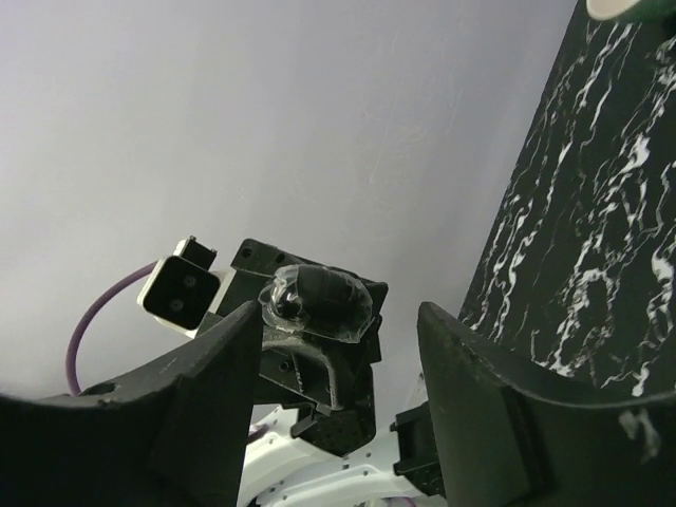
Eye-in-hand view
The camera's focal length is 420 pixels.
<question>How far into the scene is pixel (67,43), counting from the camera?
1: 13.8 cm 2: 59.1 cm 3: 28.5 cm</question>
<answer>2</answer>
<question>Can you tell how far pixel (95,80) is from the camera?
1: 30.6 cm 2: 7.8 cm 3: 60.5 cm 4: 15.5 cm</question>
<answer>3</answer>
<question>How far apart are pixel (483,126) and pixel (95,80) in real space, point to point?
1: 61.2 cm 2: 127.0 cm 3: 88.2 cm</question>
<answer>1</answer>
<question>Which one is more in the foreground, pixel (274,432) or pixel (483,126)?
1: pixel (274,432) 2: pixel (483,126)</question>
<answer>1</answer>
